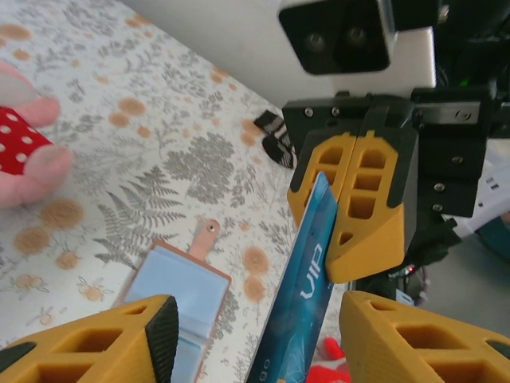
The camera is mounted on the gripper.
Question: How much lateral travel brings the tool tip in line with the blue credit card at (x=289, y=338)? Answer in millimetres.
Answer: 11 millimetres right

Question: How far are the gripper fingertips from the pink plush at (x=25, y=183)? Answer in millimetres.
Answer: approximately 301 millimetres

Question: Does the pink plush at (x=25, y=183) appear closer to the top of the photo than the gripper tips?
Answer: yes

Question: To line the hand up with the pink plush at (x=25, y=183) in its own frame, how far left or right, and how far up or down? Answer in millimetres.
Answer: 220 millimetres left, then 49 millimetres down

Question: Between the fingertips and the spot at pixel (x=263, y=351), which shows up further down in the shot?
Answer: the spot at pixel (x=263, y=351)

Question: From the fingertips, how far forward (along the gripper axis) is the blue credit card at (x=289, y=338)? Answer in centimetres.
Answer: approximately 0.6 centimetres

